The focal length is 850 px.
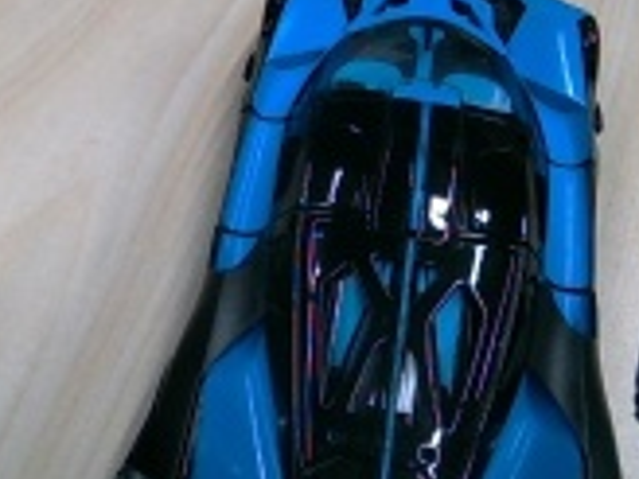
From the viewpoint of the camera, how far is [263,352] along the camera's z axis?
12.6 centimetres

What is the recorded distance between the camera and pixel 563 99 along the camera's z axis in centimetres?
16.1

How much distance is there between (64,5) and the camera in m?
0.201

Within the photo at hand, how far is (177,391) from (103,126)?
8.1 cm

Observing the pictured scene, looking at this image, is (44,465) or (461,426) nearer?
(461,426)

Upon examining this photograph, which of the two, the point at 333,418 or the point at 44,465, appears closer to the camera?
the point at 333,418

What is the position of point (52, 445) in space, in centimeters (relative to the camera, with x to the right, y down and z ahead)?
(-4.7, 3.6, 14.5)

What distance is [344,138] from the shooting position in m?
0.144

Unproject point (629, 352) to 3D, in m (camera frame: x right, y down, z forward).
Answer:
(0.055, 0.020, 0.162)

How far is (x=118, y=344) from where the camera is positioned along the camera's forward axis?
15.6 centimetres

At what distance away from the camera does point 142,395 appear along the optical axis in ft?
0.496

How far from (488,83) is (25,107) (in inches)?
3.94

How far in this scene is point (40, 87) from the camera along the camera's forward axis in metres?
0.187

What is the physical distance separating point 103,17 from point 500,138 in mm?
105

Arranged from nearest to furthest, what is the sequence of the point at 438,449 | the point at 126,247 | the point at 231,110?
1. the point at 438,449
2. the point at 126,247
3. the point at 231,110

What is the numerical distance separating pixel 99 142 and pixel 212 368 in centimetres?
7.6

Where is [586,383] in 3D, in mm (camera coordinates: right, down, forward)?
(38, 21, 128)

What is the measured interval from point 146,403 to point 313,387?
0.042m

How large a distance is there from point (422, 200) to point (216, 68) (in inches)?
3.04

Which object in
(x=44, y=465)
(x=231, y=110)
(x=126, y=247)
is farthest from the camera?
(x=231, y=110)

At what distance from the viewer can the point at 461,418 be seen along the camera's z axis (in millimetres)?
121

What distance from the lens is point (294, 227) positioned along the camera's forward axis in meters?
0.137

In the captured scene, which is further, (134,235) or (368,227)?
(134,235)
